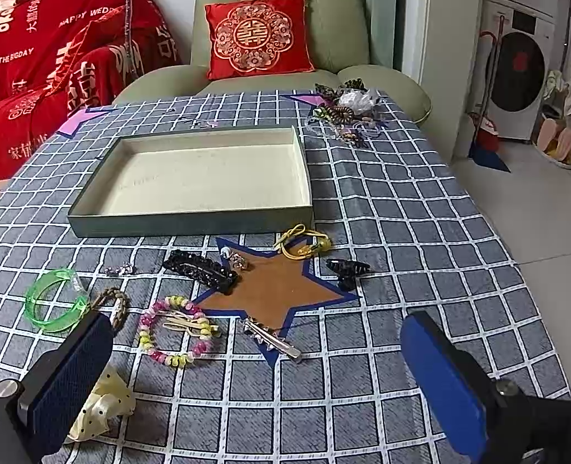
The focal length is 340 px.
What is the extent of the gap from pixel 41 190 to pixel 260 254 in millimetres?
391

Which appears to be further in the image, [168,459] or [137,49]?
[137,49]

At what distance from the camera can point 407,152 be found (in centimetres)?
53.2

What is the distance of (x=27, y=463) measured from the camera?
0.039m

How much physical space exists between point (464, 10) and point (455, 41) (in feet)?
0.498

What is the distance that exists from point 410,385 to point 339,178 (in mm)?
294

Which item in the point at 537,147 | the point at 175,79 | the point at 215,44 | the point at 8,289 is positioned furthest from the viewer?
the point at 537,147

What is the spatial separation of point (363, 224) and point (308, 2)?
1.256 m

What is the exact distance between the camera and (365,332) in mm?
286

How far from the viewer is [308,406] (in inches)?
9.35

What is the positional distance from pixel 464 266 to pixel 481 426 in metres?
0.321

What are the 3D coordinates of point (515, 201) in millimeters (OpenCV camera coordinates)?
(1129, -136, 1391)

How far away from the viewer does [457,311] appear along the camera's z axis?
0.978 ft

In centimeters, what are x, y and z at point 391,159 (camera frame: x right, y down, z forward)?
(16.9, -11.3, 51.4)

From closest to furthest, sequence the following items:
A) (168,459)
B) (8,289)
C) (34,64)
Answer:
(168,459) < (8,289) < (34,64)

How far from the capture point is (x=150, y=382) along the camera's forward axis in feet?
0.800

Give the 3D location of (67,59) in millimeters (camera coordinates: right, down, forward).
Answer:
(-868, -696, 1041)

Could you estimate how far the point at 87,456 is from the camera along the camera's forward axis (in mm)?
187

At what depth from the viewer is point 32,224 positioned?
385 mm

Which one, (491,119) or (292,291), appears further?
(491,119)

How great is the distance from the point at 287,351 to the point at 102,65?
1.171 metres

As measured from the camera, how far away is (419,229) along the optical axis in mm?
388

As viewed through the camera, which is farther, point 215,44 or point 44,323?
point 215,44
